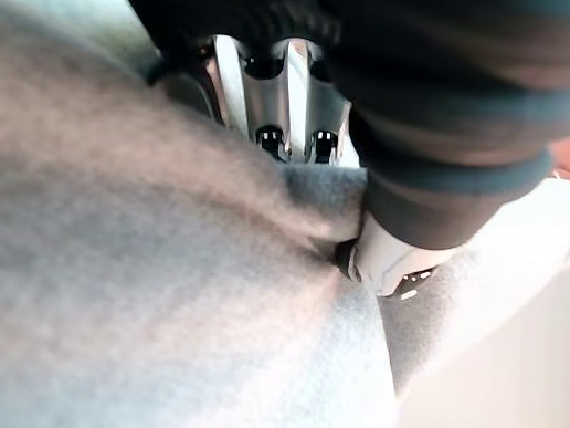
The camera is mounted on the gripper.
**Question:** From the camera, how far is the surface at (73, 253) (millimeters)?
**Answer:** 82

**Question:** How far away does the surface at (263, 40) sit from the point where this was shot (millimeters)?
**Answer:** 78

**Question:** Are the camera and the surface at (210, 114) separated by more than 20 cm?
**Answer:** no

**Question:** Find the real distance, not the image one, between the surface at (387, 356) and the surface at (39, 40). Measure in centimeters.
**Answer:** 14.9

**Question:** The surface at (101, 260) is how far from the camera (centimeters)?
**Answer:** 8.4

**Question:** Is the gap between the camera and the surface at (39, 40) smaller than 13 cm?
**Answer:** yes

